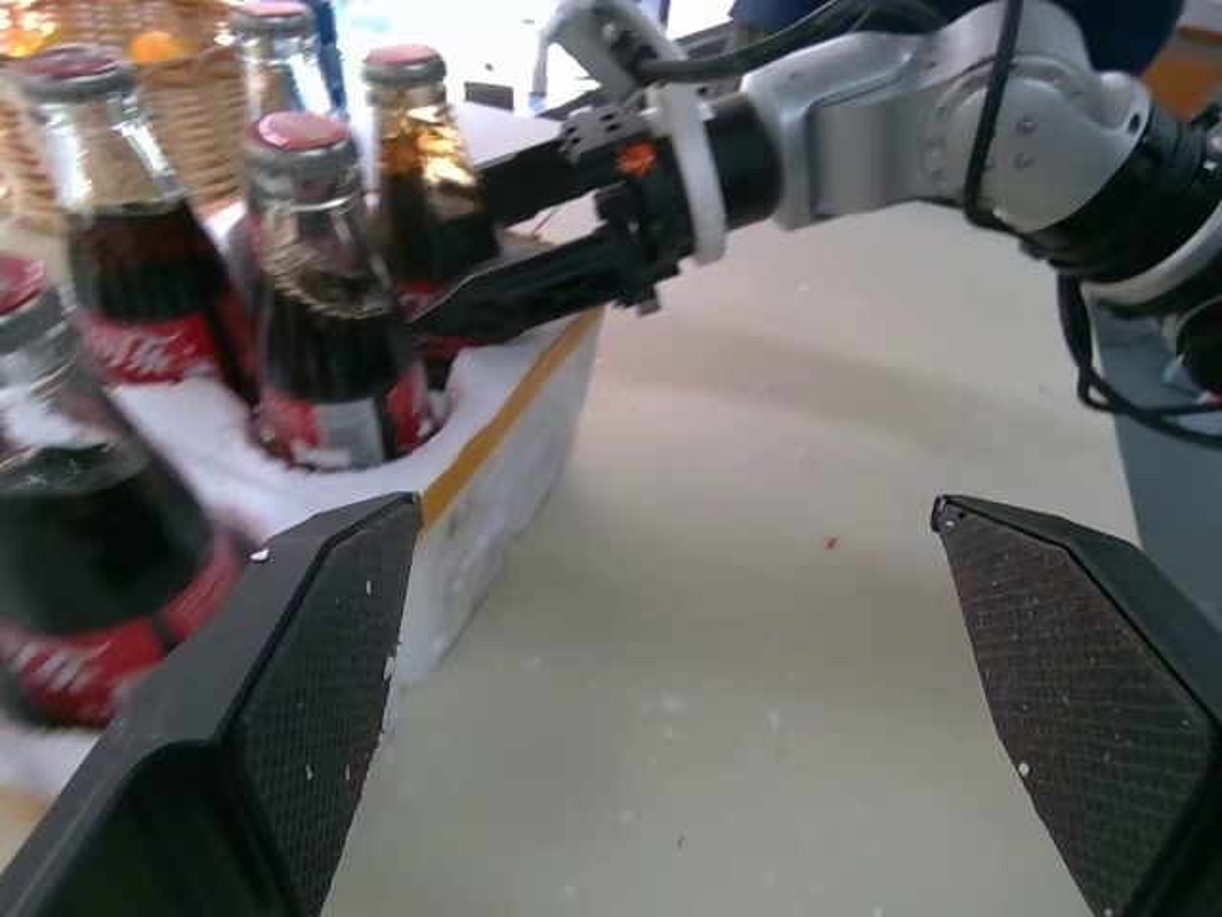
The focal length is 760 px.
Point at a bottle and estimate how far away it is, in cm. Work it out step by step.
Position in the image: (340, 386)
Edge pixels: (332, 118), (349, 467)
Apparent span = √((349 − 332)² + (467 − 118)²) = 349 px
True span ≈ 9.7 cm
Distance = focal length × true span ÷ apparent span = 760 × 9.7 ÷ 349 = 21.1 cm
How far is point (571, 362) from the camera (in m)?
0.30
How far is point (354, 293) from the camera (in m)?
0.21
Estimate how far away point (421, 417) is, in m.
0.24
